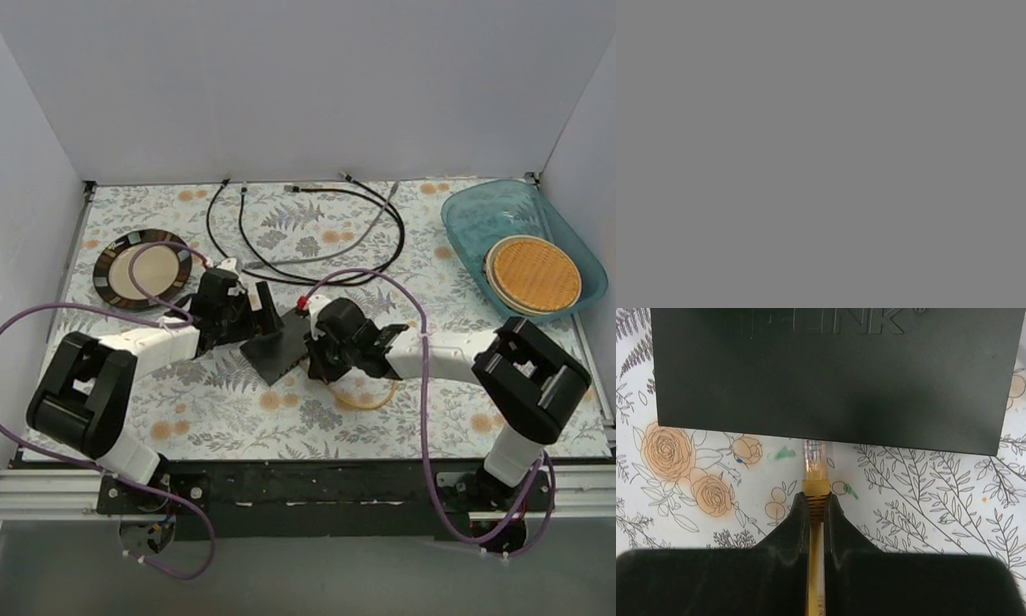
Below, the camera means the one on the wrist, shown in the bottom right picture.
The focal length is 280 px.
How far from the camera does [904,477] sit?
0.140 m

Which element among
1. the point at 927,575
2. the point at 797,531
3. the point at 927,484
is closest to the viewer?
the point at 927,575

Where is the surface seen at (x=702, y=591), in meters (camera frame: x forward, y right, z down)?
(0.031, -0.014, 0.015)

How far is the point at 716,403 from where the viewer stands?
13.0 cm

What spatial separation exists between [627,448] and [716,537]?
0.084m

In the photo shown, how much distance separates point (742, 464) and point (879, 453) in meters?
0.079

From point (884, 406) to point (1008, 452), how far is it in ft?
0.215

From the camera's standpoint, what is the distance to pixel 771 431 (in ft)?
0.414

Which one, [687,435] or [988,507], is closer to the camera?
[988,507]

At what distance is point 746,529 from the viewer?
0.557 ft

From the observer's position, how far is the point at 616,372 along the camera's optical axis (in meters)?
0.172

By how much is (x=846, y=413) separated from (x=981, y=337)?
5.6 cm

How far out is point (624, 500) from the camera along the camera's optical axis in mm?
190

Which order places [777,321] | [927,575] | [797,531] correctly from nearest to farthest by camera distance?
[927,575]
[797,531]
[777,321]

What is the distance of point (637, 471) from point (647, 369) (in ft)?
0.220

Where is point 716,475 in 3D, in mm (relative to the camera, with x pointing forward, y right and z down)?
(168, -64, 8)

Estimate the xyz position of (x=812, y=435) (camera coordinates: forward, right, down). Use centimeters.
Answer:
(12.2, -0.4, -1.2)

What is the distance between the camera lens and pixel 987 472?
0.426ft

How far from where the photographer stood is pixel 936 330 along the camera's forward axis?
102mm

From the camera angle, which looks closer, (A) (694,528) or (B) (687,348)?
(B) (687,348)

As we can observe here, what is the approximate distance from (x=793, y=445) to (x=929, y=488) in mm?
75

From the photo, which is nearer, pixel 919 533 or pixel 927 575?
pixel 927 575

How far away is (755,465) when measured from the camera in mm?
160
